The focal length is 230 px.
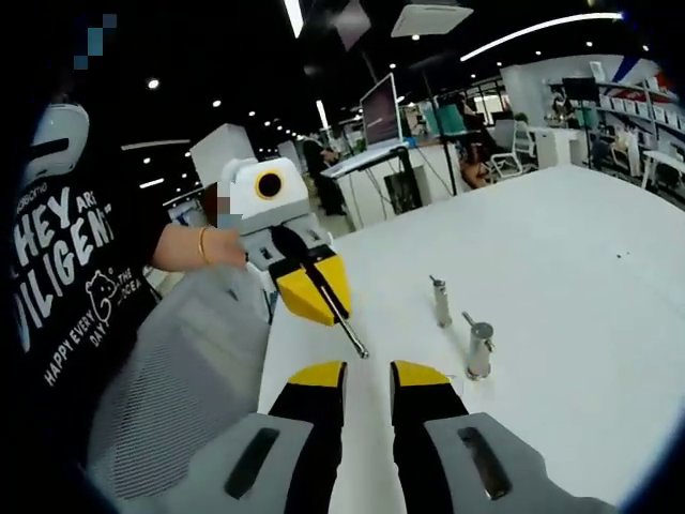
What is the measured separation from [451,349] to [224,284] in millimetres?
367

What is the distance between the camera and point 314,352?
0.282m

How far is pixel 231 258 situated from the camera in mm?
270

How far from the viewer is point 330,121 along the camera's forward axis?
4255mm

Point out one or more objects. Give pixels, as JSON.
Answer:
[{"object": "cotter pin", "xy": [345, 324]}]

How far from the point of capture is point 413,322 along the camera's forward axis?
27.1 centimetres

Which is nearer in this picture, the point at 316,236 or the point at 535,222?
the point at 316,236

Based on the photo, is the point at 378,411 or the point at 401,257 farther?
the point at 401,257

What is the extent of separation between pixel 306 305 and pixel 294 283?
0.017 metres

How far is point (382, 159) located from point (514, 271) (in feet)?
2.088

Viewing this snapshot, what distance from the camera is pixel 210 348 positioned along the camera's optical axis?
26.4cm

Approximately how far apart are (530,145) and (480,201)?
3.186 m

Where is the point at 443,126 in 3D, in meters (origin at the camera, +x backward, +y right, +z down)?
(-1.481, 0.698, -1.073)

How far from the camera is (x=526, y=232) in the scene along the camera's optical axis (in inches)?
13.16

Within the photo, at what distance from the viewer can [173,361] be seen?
7.85 inches

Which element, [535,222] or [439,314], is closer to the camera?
[439,314]

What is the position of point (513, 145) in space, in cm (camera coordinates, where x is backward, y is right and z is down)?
(-181.9, 174.1, -129.1)

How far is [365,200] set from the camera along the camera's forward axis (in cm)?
195.7
